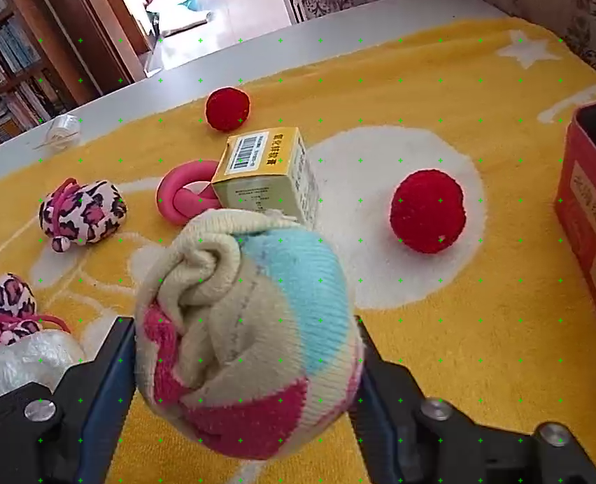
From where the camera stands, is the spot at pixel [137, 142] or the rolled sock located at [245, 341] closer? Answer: The rolled sock located at [245, 341].
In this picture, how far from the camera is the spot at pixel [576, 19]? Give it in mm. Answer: 331mm.
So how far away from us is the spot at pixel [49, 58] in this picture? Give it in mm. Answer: 1247mm.
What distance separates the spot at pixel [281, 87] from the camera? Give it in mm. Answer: 383mm.
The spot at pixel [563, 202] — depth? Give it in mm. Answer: 198mm.
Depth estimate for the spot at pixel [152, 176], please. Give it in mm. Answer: 349mm.
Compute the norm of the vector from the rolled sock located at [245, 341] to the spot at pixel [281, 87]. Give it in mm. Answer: 337mm.
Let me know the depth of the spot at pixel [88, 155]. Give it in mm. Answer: 413mm.
